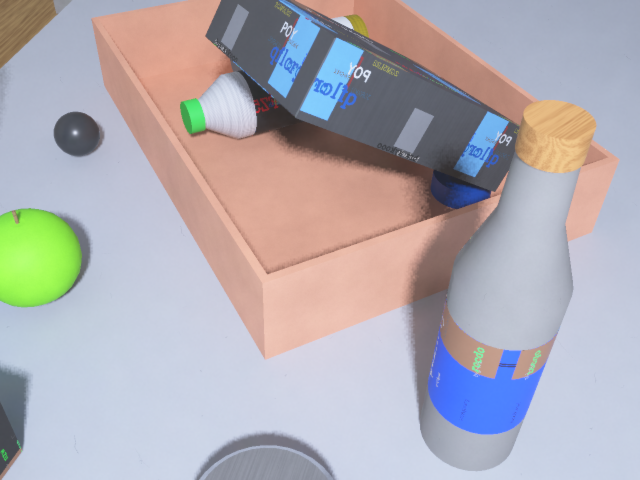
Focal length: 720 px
Looking at the bottle at (507,296) and the surface at (381,380), the camera sits closer to the bottle at (507,296).
The depth at the box at (364,89) is forty-seven centimetres.
For the ball at (76,133) versus the surface at (394,83), closer to the camera is the surface at (394,83).
Measured from the camera, the surface at (495,179) is fifty-nine centimetres away.
